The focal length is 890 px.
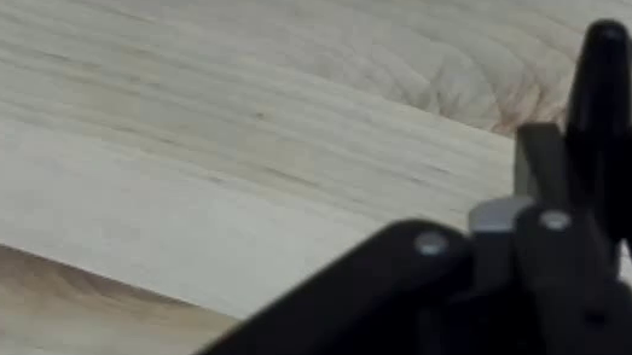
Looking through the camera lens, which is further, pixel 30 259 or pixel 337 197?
pixel 30 259

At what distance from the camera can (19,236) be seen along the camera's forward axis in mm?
294

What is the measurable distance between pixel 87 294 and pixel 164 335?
2.7 centimetres

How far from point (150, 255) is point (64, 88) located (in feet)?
0.189

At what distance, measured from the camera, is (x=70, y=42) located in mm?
268

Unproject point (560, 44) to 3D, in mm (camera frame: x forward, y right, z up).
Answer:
(242, 69, 38)

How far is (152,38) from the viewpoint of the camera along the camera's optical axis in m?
0.263

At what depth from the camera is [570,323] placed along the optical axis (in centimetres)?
9.6

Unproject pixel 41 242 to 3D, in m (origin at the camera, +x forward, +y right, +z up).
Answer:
(0.294, -0.084, -0.019)

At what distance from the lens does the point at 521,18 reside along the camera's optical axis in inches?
9.50

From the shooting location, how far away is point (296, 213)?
27.5cm

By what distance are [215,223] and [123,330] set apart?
0.163 ft

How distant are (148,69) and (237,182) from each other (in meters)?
0.043

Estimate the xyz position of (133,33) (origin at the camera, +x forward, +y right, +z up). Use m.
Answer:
(0.264, -0.052, 0.042)

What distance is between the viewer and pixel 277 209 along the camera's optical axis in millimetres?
276

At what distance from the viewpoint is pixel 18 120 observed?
0.919 ft

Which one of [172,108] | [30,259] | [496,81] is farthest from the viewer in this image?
[30,259]

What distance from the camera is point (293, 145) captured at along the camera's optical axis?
0.267 metres

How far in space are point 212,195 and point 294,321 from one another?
174 millimetres

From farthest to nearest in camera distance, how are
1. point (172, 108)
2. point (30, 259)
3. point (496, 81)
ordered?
point (30, 259) > point (172, 108) > point (496, 81)

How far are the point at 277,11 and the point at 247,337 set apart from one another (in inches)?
6.39

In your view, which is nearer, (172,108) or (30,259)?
(172,108)
